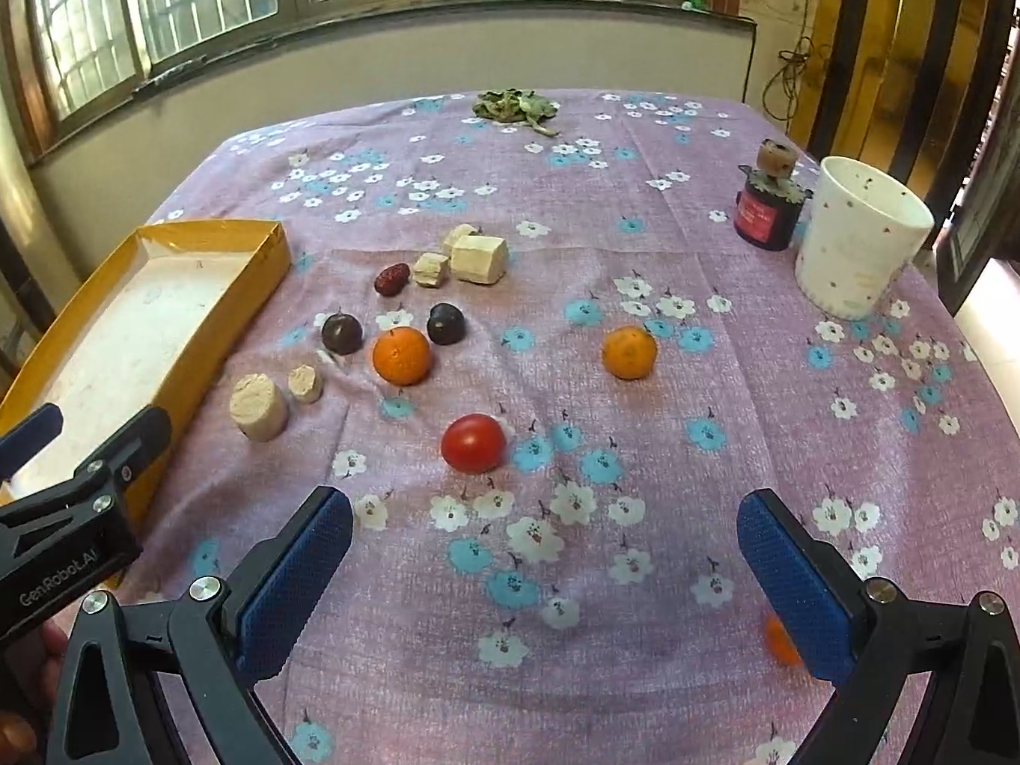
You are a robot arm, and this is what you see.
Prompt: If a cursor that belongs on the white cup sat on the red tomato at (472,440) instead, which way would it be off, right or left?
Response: left

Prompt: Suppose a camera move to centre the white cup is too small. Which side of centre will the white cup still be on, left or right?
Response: right

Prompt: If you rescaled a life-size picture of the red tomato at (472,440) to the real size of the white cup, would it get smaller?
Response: no

